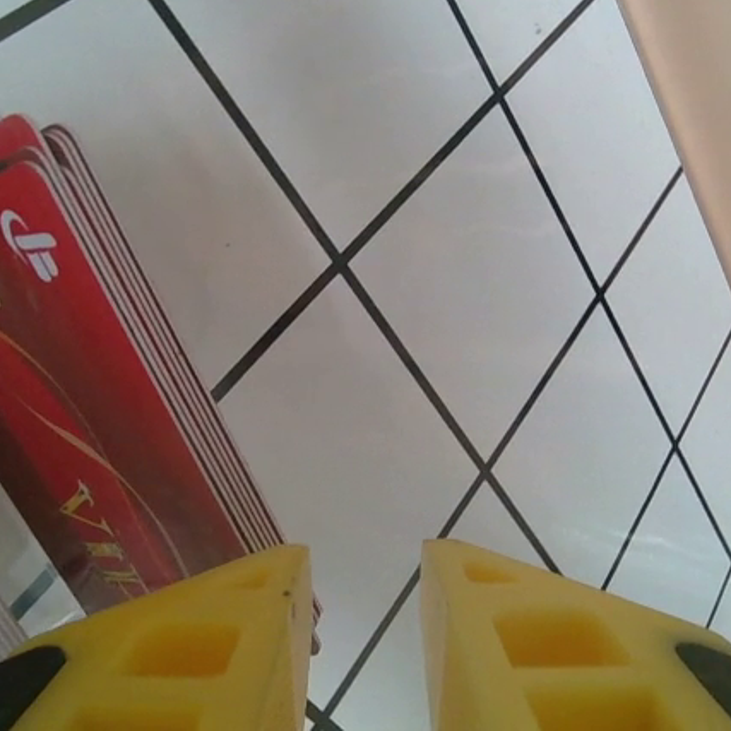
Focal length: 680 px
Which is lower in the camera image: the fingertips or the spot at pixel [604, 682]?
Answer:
the spot at pixel [604, 682]
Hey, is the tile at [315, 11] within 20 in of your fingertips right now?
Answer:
yes
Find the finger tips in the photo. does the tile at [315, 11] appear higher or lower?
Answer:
higher
